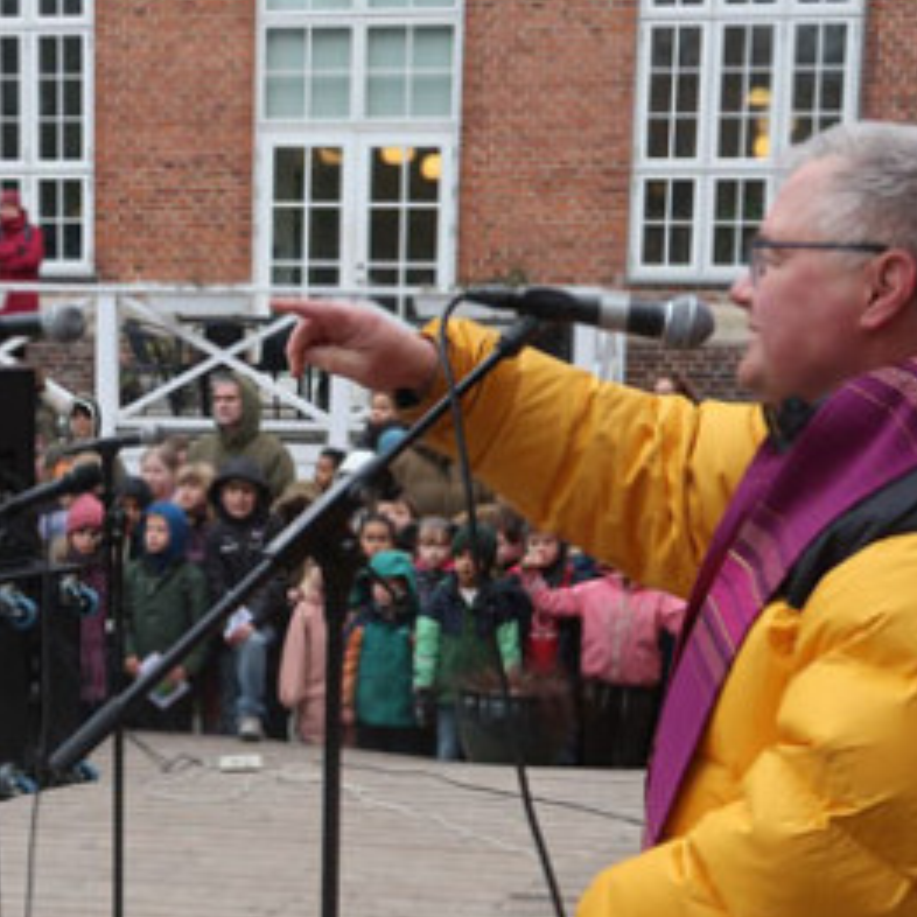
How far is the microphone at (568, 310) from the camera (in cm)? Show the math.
Edges: (451, 302), (715, 324)
Physical span across the line of sight ≈ 34.1 cm
Span in pixels = sqrt((715 - 451)^2 + (324 - 302)^2) = 265 px
Focal length ≈ 1970 px
Distance from the camera = focal length * physical span / span in pixels = 1970 * 34.1 / 265 = 253.5 cm
